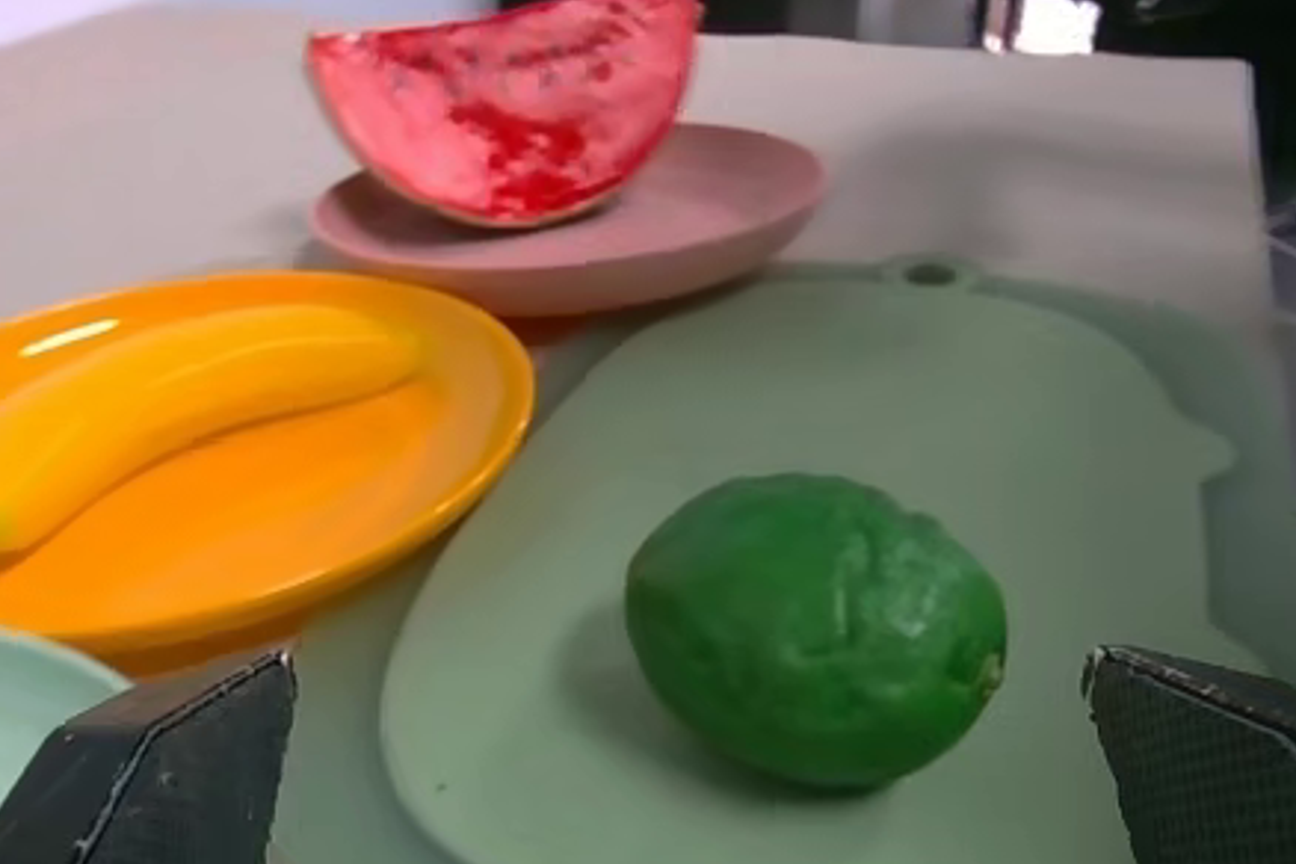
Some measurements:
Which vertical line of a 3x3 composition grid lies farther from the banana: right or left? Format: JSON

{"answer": "right"}

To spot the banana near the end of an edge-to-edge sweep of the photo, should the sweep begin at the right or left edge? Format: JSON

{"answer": "right"}

